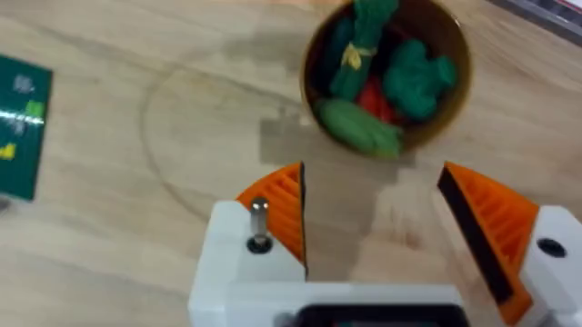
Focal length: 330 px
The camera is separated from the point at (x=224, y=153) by 0.383 m.
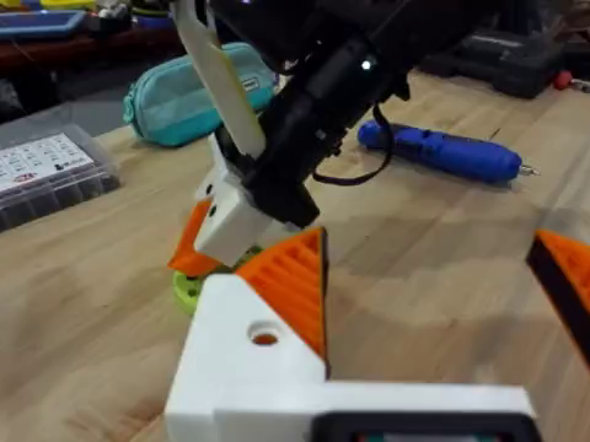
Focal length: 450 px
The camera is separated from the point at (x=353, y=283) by 0.406 m.
